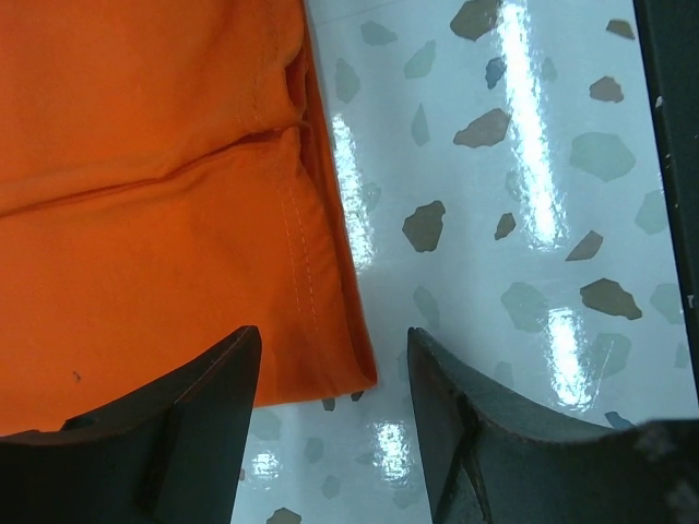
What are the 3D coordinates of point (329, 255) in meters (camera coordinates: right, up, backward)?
(-0.011, 0.004, -0.164)

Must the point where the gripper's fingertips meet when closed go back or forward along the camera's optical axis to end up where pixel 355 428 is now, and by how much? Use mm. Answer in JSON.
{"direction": "forward", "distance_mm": 21}

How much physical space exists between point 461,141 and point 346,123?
0.04 m

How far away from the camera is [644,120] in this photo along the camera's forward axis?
142mm

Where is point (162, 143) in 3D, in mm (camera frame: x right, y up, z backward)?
(-83, 52, -180)

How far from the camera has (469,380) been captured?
0.10 m

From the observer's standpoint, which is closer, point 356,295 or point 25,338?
point 356,295

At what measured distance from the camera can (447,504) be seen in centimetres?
8.9

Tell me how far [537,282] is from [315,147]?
96 mm

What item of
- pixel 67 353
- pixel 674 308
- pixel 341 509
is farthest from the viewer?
pixel 67 353

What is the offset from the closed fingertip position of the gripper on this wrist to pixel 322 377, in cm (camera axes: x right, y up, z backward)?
(-0.5, -2.0, -2.0)

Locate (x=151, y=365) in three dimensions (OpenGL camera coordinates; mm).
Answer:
(-90, -44, -185)

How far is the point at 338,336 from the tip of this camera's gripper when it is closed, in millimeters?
17

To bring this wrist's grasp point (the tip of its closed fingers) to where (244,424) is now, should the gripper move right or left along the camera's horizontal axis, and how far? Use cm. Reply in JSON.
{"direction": "left", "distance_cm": 2.5}

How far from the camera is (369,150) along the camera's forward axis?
16.4 cm

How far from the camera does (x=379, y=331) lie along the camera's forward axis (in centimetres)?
16.6

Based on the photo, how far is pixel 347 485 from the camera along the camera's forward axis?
171 mm

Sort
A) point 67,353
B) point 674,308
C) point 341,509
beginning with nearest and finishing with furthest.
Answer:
point 674,308 < point 341,509 < point 67,353

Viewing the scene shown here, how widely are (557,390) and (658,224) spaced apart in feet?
0.22

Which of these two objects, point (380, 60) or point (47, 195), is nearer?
point (380, 60)

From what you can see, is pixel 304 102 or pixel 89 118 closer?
pixel 304 102

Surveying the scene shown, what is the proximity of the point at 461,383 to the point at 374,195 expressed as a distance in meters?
0.09

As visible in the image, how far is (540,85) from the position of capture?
0.15 meters

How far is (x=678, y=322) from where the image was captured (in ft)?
0.47

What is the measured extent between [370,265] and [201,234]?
7.2 centimetres

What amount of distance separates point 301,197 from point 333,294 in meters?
0.04

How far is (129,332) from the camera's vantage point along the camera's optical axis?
0.19m
